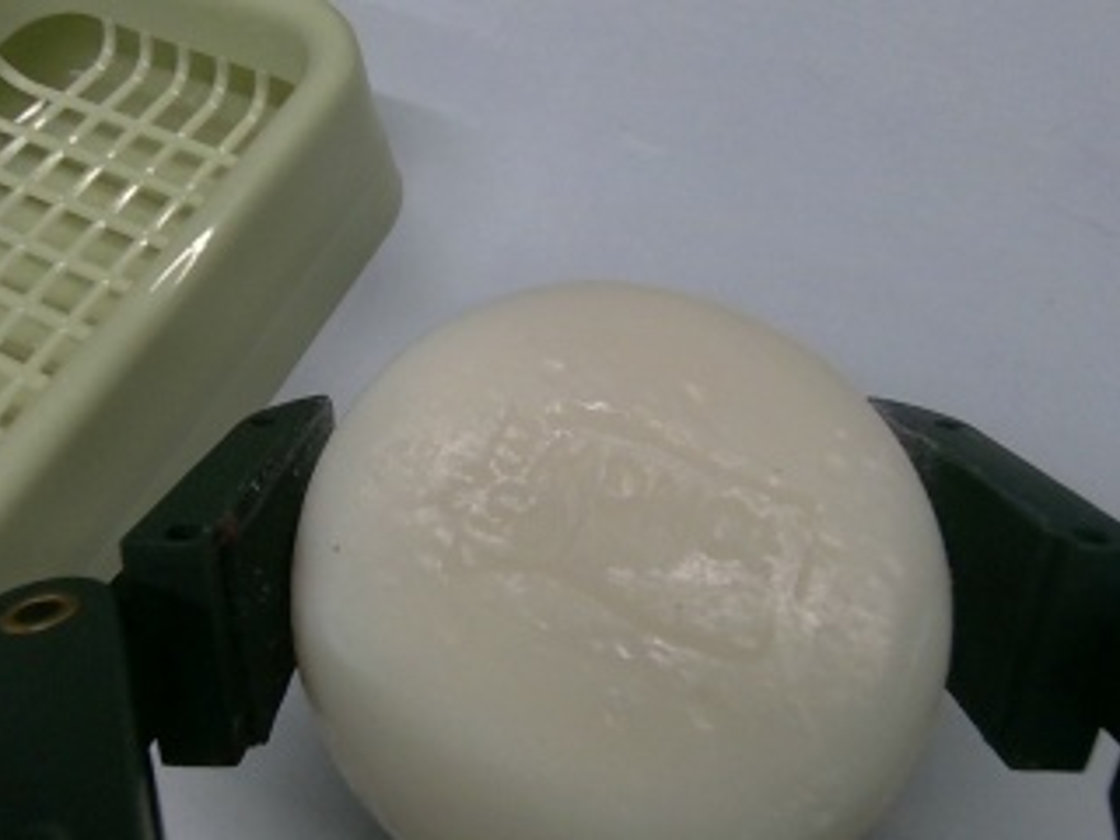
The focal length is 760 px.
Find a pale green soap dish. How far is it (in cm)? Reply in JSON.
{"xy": [96, 180], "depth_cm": 13.2}
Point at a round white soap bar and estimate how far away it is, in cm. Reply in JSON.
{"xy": [621, 582], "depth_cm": 6.5}
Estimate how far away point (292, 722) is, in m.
0.10
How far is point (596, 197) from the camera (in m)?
0.15
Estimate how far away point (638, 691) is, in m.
0.06
